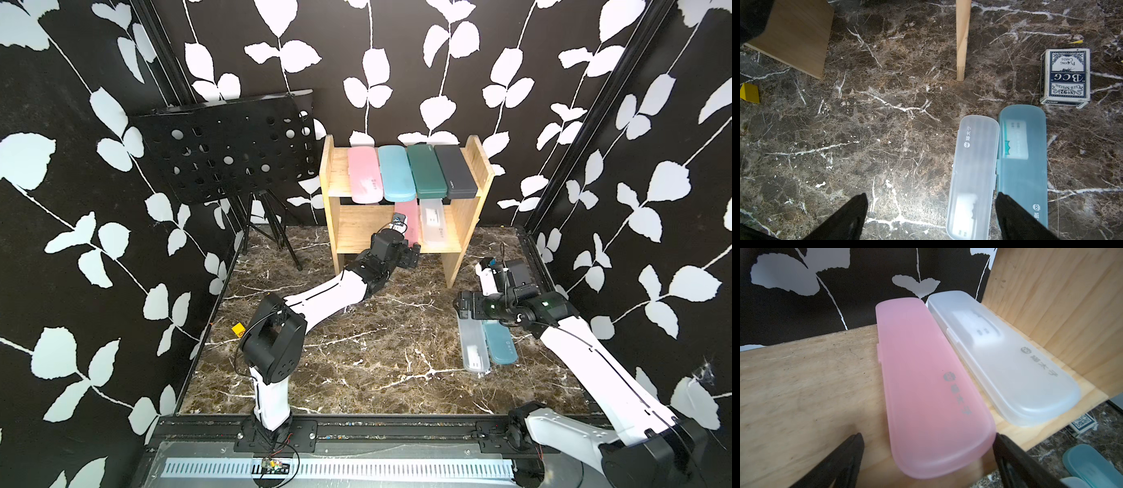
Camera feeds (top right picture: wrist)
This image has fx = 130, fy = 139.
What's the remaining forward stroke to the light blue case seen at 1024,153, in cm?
13.0 centimetres along the approach axis.
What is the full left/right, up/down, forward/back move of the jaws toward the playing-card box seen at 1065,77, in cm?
The move is 23.8 centimetres to the right, 4.9 centimetres up and 18.4 centimetres forward.
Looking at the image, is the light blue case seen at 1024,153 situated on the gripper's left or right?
The light blue case seen at 1024,153? right.
